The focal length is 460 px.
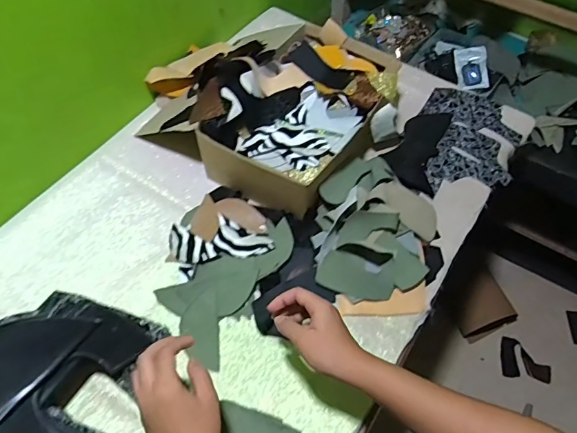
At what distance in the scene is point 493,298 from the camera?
135.1 cm

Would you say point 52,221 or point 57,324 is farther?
point 52,221

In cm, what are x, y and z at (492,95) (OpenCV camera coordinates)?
(45.2, -26.7, 96.1)

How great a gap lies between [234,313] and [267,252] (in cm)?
9.6

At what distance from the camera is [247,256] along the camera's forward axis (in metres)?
0.672

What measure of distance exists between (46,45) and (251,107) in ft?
0.977

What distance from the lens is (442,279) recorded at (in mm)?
669

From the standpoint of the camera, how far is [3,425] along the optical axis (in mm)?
505

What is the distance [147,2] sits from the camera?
2.393 ft

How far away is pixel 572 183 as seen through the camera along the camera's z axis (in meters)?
0.905

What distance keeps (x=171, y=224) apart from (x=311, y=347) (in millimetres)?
340

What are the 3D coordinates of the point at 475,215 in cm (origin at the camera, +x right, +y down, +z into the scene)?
(31.0, -0.2, 73.0)

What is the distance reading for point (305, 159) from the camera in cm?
72.9

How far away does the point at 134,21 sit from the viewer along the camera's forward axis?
0.729 meters

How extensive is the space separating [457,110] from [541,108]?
12.88 inches

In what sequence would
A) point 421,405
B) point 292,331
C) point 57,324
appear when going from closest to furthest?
point 421,405
point 292,331
point 57,324

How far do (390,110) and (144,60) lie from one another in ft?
1.408

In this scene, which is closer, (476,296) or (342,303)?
(342,303)

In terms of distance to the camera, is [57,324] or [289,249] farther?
[289,249]

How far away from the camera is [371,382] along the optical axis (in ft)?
1.481

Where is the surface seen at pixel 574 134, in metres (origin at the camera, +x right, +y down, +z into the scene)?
(0.622, -0.177, 0.933)

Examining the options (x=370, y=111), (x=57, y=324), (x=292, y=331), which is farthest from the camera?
(x=370, y=111)

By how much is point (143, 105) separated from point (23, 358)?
47.2cm
